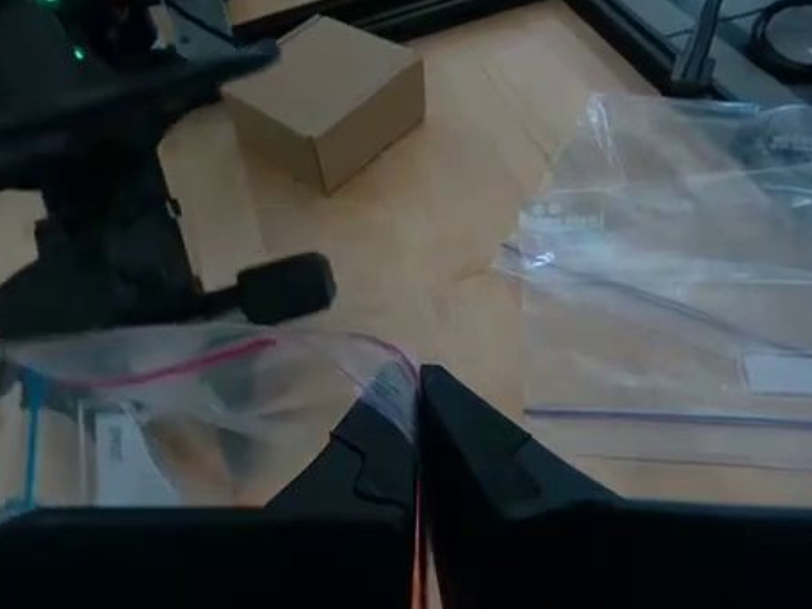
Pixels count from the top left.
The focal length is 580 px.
Teleop here, how wide is the small cardboard box so I can set the jaws in mm?

120

